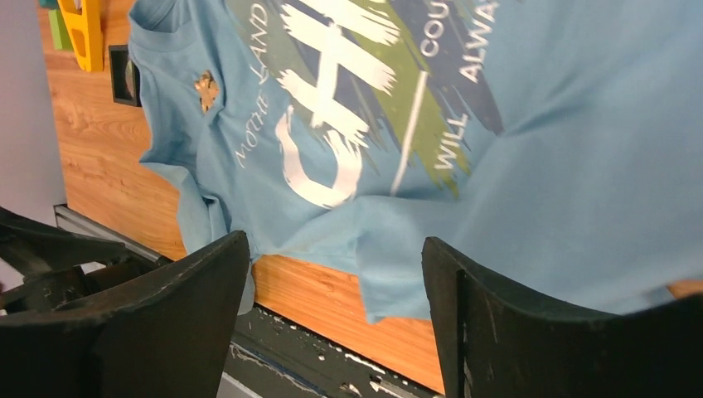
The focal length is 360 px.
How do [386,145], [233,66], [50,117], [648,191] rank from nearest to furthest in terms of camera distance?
1. [648,191]
2. [386,145]
3. [233,66]
4. [50,117]

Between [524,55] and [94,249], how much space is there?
36.6cm

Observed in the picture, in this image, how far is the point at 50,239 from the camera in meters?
0.284

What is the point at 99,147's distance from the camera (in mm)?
538

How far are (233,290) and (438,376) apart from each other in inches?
8.90

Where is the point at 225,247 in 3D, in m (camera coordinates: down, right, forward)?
(0.018, -0.043, 0.125)

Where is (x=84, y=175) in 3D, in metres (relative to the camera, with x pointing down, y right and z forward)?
(-0.036, -0.439, 0.588)

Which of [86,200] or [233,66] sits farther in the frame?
[86,200]

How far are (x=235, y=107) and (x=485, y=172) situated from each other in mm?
248

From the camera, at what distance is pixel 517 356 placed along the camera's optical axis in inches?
2.51

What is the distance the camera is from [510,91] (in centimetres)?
22.1

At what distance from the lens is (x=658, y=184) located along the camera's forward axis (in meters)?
0.191

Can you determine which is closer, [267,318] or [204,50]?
[204,50]

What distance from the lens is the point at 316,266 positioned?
340mm

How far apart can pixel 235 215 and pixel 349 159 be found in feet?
0.490

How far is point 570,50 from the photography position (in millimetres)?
200

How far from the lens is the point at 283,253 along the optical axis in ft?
1.144
